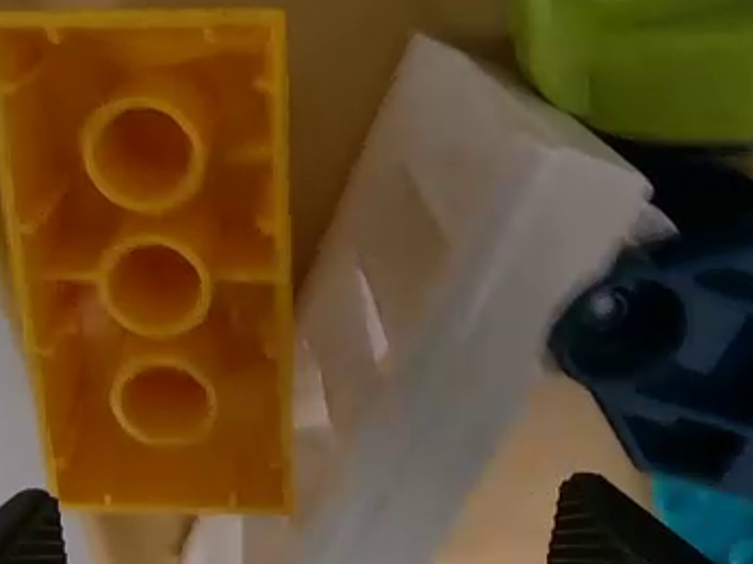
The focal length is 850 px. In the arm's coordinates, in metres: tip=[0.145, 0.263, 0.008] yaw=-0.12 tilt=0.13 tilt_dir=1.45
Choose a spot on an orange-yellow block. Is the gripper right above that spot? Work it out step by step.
Orange-yellow block: pixel (135, 122)
Where the gripper would land: (309, 530)
Offset right in the picture ≈ -0.021 m
Offset up in the picture ≈ 0.042 m
Picture right, in the arm's axes = (cos(yaw), sin(yaw)) = (cos(-0.12), sin(-0.12)) = (0.993, -0.120)
Picture up, in the arm's axes = (-sin(yaw), cos(yaw)) = (0.120, 0.993)
Move = offset right * picture right + offset up * picture up = -0.021 * (0.993, -0.120) + 0.042 * (0.120, 0.993) = (-0.016, 0.044) m
New position = tip + move = (0.145, 0.263) + (-0.016, 0.044) = (0.129, 0.307) m
Length of the move = sqrt((-0.016)^2 + 0.044^2) = 0.047 m
Lined up (within 0.02 m)? 0.047 >= 0.02, so no
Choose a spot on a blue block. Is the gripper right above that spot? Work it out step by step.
Blue block: pixel (728, 345)
Where the gripper would land: (309, 530)
Offset right in the picture ≈ 0.048 m
Offset up in the picture ≈ 0.019 m
Picture right, in the arm's axes = (cos(yaw), sin(yaw)) = (cos(-0.12), sin(-0.12)) = (0.993, -0.120)
Picture up, in the arm's axes = (-sin(yaw), cos(yaw)) = (0.120, 0.993)
Move = offset right * picture right + offset up * picture up = 0.048 * (0.993, -0.120) + 0.019 * (0.120, 0.993) = (0.050, 0.013) m
New position = tip + move = (0.145, 0.263) + (0.050, 0.013) = (0.195, 0.276) m
Length of the move = sqrt(0.050^2 + 0.013^2) = 0.052 m
Lined up (within 0.02 m)? 0.052 >= 0.02, so no
